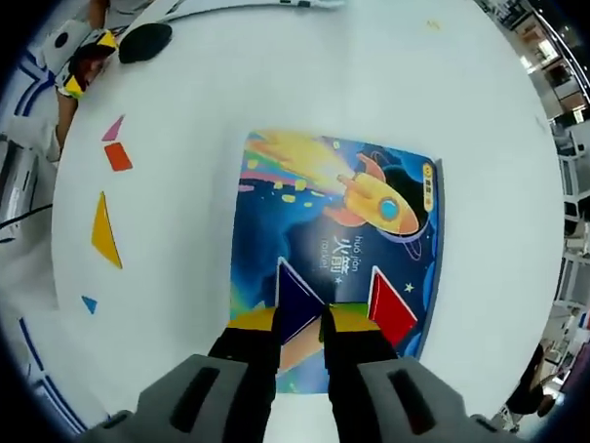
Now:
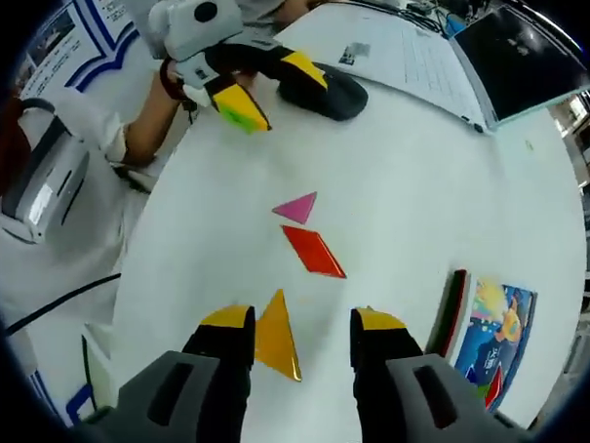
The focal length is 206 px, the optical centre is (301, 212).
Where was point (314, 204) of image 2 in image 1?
[122, 123]
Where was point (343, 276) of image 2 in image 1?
[131, 167]
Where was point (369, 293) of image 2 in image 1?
[147, 175]
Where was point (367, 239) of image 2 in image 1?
[147, 132]
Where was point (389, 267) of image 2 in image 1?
[162, 149]
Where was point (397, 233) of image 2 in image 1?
[171, 118]
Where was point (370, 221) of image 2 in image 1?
[151, 118]
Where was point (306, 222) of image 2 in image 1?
[116, 138]
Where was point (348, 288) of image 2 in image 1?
[134, 175]
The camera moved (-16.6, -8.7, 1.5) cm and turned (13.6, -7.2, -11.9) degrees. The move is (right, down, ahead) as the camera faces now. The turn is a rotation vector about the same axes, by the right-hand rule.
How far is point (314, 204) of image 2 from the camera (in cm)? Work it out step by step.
Match in image 1: (122, 123)
Lens distortion: too large to triangulate
Estimated depth ≈ 17.3 cm
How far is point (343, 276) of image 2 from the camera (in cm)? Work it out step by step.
Match in image 1: (131, 167)
Lens distortion: too large to triangulate
Estimated depth ≈ 15.6 cm
